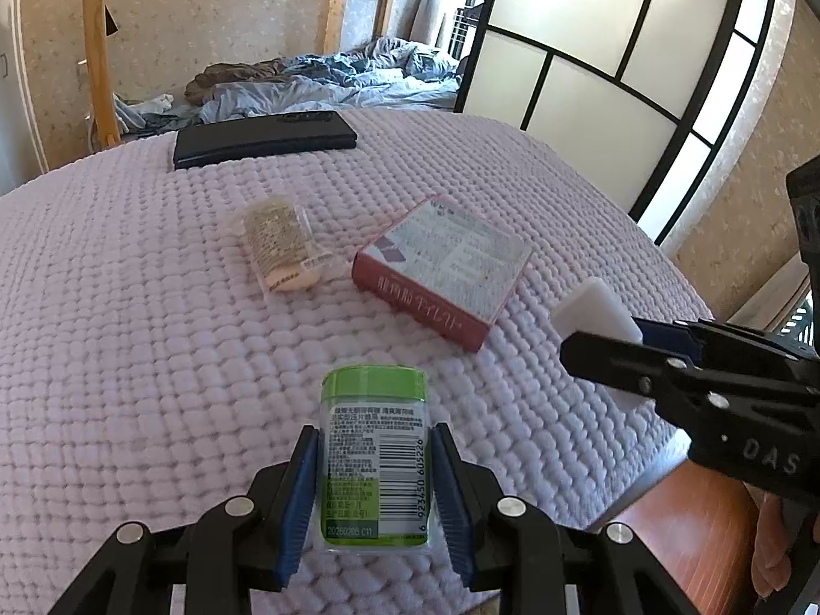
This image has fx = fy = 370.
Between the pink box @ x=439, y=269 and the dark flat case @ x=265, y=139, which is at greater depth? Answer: The dark flat case
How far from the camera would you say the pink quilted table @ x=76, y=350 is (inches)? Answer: About 6.0 inches
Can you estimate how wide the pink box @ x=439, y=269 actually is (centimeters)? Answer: About 7.6 centimeters
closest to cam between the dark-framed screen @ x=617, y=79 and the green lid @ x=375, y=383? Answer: The green lid
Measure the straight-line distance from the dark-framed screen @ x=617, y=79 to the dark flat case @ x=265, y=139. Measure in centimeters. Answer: About 112.6 centimeters
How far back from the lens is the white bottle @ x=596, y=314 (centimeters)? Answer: About 12.2 centimeters
